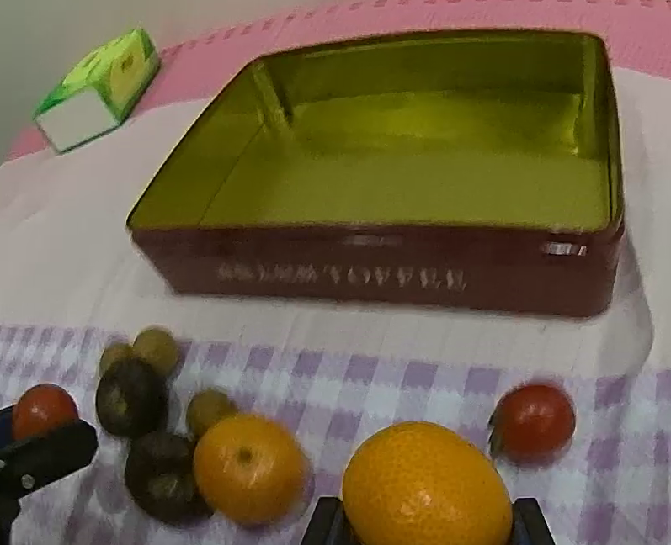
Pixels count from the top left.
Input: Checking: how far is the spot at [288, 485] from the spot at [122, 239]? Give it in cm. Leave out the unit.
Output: 24.3
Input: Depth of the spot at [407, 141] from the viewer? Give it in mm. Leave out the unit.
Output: 311
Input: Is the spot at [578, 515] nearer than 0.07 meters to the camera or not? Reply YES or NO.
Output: NO.
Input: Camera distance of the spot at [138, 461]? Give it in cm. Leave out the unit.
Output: 19.0
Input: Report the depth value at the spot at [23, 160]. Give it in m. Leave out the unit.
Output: 0.571
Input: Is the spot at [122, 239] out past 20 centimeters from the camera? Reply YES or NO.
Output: YES.
